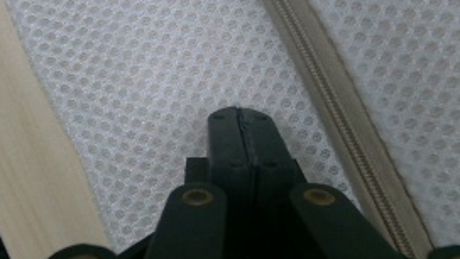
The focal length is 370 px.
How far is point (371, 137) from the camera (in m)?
0.103
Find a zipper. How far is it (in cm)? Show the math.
Pixel: (377, 183)
Edges: (310, 94), (347, 75)
Apparent span = sqrt((347 - 310)^2 + (94 - 75)^2) = 42 px
Physical span ≈ 1.2 cm
Distance from the camera = focal length * physical span / apparent span = 370 * 1.2 / 42 = 10.6 cm
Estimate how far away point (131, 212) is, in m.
0.114
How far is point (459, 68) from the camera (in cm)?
10.2
